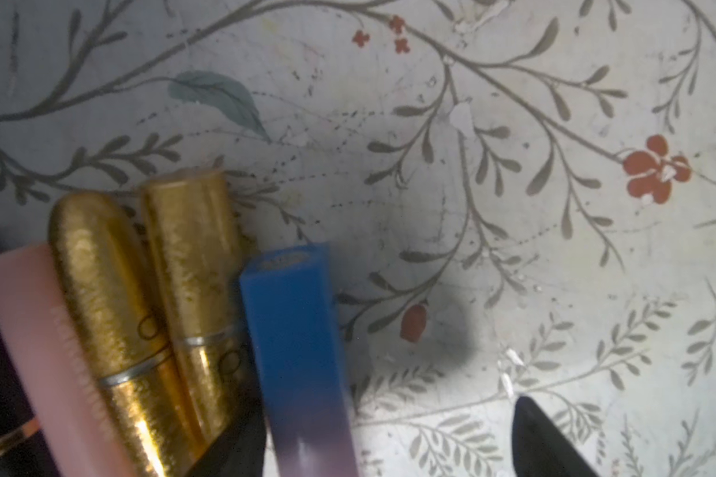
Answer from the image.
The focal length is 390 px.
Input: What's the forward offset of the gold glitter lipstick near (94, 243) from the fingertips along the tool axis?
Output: 1.2 centimeters.
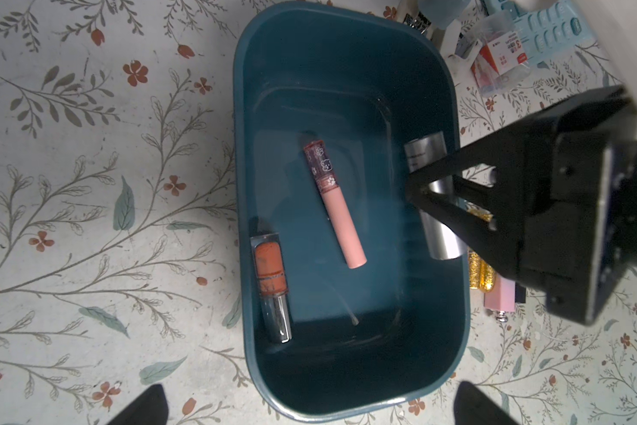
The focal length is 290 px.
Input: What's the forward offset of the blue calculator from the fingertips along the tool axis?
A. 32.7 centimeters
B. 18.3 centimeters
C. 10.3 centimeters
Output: A.
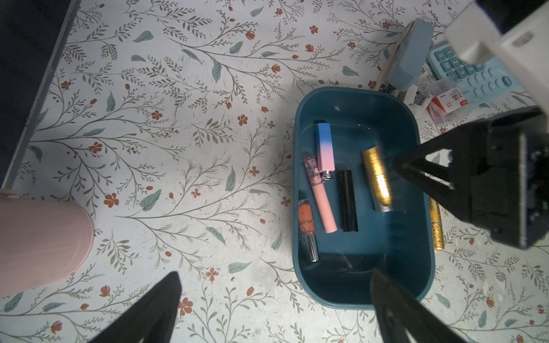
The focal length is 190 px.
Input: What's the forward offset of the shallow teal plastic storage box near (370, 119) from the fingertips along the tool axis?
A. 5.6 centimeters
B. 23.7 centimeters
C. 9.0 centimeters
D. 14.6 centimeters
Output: B.
